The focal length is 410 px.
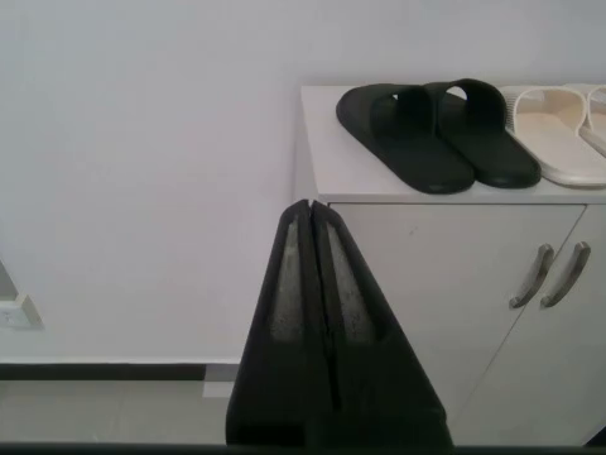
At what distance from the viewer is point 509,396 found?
1.700 feet

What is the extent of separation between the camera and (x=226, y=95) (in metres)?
0.47

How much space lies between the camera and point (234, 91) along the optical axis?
47.1 centimetres

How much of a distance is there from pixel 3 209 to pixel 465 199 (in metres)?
0.58

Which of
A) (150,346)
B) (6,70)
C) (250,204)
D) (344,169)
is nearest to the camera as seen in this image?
(344,169)

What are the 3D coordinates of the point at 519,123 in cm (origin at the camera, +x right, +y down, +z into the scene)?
(20.1, -9.7, 39.3)

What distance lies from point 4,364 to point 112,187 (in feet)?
1.61

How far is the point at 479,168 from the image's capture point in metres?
0.32

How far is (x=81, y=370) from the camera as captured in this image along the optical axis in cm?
75.6

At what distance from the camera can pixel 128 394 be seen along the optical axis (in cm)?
77.1

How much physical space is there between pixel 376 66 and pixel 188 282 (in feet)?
1.37

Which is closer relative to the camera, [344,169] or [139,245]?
[344,169]

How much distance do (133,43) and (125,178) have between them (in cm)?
17.2

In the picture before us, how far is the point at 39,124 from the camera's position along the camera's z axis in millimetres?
467

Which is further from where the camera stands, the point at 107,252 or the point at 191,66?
the point at 107,252

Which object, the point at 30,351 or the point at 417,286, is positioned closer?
the point at 417,286

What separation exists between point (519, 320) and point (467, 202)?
175 mm

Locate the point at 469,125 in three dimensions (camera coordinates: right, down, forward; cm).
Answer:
(14.6, -9.0, 37.0)

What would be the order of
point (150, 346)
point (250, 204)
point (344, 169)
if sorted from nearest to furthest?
1. point (344, 169)
2. point (250, 204)
3. point (150, 346)

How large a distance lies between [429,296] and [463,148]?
5.13 inches

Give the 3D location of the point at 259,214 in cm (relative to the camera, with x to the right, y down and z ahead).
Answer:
(-6.3, -1.9, 57.6)

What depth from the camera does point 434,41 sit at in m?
0.47

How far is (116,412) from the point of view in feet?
2.45
